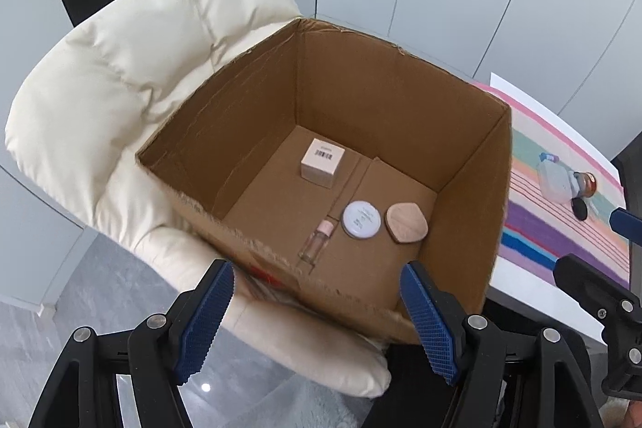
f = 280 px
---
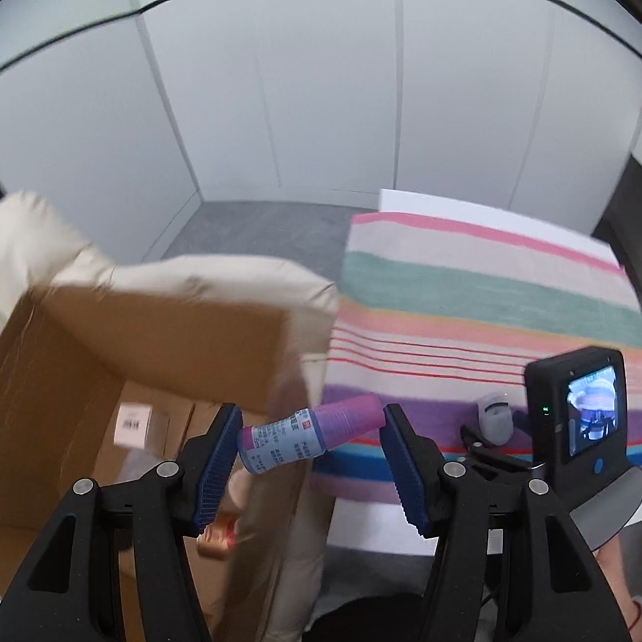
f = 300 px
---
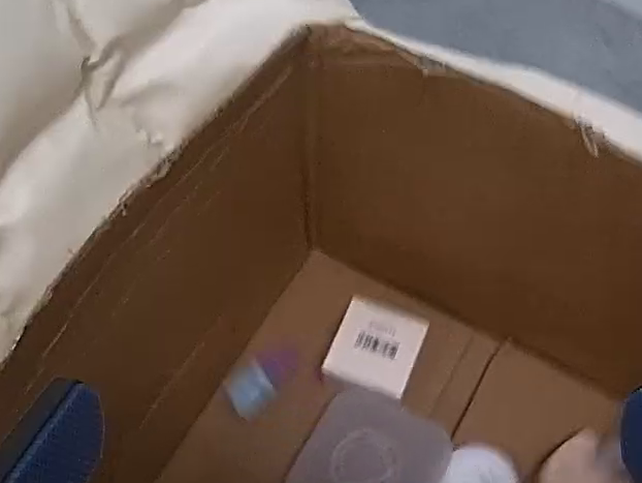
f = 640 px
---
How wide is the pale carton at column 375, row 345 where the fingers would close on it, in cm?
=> ~5.0 cm
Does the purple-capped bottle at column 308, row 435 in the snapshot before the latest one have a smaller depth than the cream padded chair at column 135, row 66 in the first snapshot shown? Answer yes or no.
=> Yes
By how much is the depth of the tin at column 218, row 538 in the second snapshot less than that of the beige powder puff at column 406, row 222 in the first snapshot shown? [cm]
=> 13.7 cm
